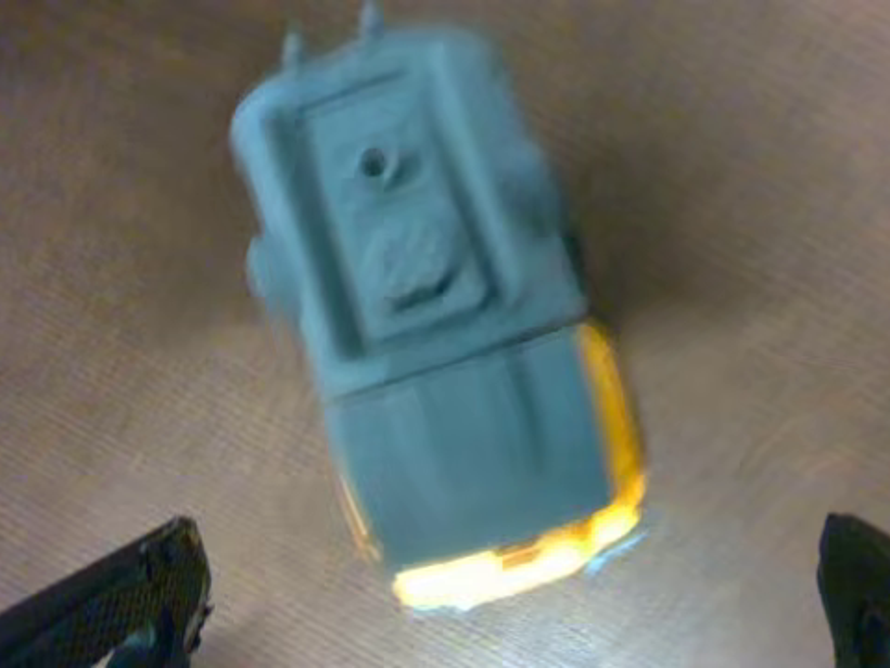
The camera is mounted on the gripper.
Report the depth value at the toy vehicle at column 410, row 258.
Options: 181mm | 92mm
Answer: 92mm
how much do we translate the arm in the plane normal to the approach direction to target the toy vehicle
Options: 13mm left and 43mm down | 13mm left and 43mm up
Answer: 13mm left and 43mm up
